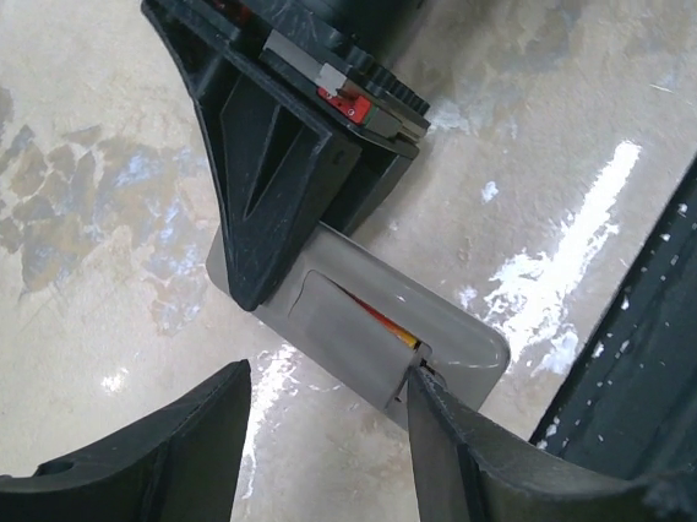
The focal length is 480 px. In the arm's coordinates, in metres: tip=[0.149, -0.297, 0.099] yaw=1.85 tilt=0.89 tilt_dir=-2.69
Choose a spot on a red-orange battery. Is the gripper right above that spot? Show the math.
Red-orange battery: at (384, 320)
Spot straight below the gripper: (347, 366)
Gap right in the picture ≈ 0.014 m
Gap up in the picture ≈ 0.018 m
Picture right, in the arm's axes = (cos(yaw), sin(yaw)) = (cos(1.85), sin(1.85)) = (-0.276, 0.961)
Picture up, in the arm's axes = (-sin(yaw), cos(yaw)) = (-0.961, -0.276)
Move = gap right · picture right + gap up · picture up = 0.014 · (-0.276, 0.961) + 0.018 · (-0.961, -0.276) = (-0.021, 0.008) m
Target = tip + move = (0.149, -0.297) + (-0.021, 0.008) = (0.128, -0.289) m
Distance to move = √((-0.021)² + 0.008²) = 0.022 m
Lined up (within 0.02 m)? 0.022 ≥ 0.02, so no
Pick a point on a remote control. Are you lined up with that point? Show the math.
Remote control: at (444, 333)
Spot straight below the gripper: (347, 366)
Gap right in the picture ≈ 0.036 m
Gap up in the picture ≈ 0.013 m
Picture right, in the arm's axes = (cos(yaw), sin(yaw)) = (cos(1.85), sin(1.85)) = (-0.276, 0.961)
Picture up, in the arm's axes = (-sin(yaw), cos(yaw)) = (-0.961, -0.276)
Move = gap right · picture right + gap up · picture up = 0.036 · (-0.276, 0.961) + 0.013 · (-0.961, -0.276) = (-0.022, 0.031) m
Target = tip + move = (0.149, -0.297) + (-0.022, 0.031) = (0.127, -0.266) m
Distance to move = √((-0.022)² + 0.031²) = 0.038 m
Lined up (within 0.02 m)? 0.038 ≥ 0.02, so no
